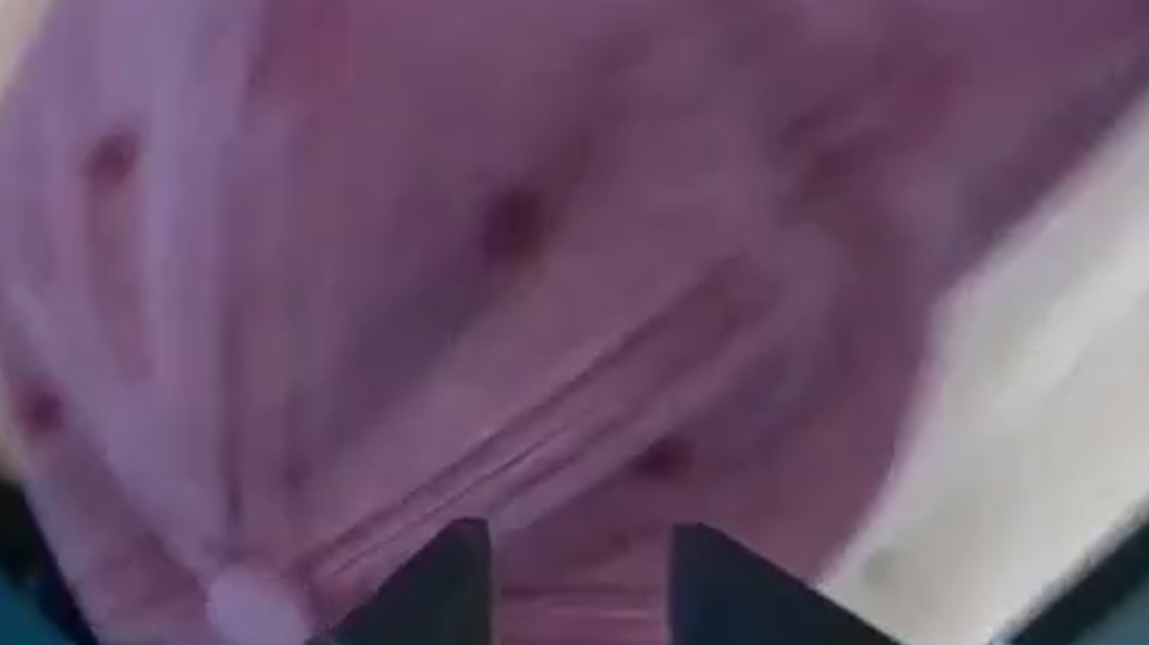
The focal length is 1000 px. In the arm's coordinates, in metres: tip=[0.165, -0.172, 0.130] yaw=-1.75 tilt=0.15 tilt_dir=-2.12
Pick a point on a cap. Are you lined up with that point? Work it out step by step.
Cap: at (533, 241)
Where the gripper would land: (539, 424)
Gap right in the image ~ 0.000 m
Gap up in the image ~ 0.026 m
Image right, in the arm's axes = (cos(yaw), sin(yaw)) = (cos(-1.75), sin(-1.75)) = (-0.178, -0.984)
Image up, in the arm's axes = (-sin(yaw), cos(yaw)) = (0.984, -0.178)
Move = gap right * image right + gap up * image up = 0.000 * (-0.178, -0.984) + 0.026 * (0.984, -0.178) = (0.026, -0.005) m
New position = tip + move = (0.165, -0.172) + (0.026, -0.005) = (0.191, -0.177) m
Length of the move = sqrt(0.026**2 + (-0.005)**2) = 0.026 m
Lined up (within 0.02 m)? 0.026 >= 0.02, so no
